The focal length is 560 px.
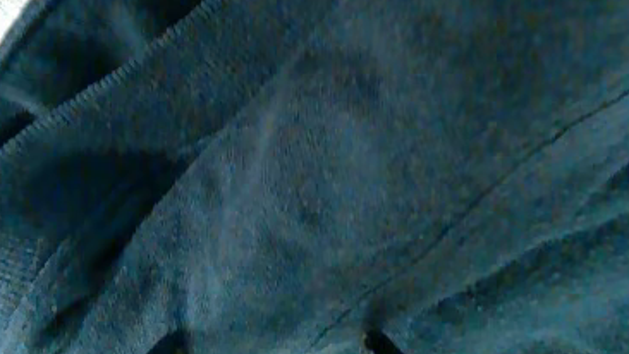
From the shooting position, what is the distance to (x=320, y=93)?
89mm

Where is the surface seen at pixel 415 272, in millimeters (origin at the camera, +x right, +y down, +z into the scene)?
(16, 16, 94)

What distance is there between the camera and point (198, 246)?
0.324ft

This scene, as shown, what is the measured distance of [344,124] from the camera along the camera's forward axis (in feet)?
0.29

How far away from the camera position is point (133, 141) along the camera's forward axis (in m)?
0.10

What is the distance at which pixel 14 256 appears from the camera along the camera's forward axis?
0.11 m

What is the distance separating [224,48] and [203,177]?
0.076 feet

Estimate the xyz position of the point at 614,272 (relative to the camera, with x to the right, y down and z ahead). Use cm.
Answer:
(5.0, 1.6, 9.7)

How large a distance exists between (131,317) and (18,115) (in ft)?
0.14

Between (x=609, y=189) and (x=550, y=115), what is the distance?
0.85 inches

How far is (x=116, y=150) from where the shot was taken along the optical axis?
101 mm

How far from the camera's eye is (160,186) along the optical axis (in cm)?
10.3

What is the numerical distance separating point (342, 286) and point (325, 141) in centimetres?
2.4

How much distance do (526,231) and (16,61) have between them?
0.307ft

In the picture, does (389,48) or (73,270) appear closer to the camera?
(389,48)

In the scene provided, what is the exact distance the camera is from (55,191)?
103 mm

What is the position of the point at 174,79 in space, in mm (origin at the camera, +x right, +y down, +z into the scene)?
(-25, -17, 96)

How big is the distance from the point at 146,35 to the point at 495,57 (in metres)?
0.06

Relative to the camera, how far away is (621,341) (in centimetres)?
10.4
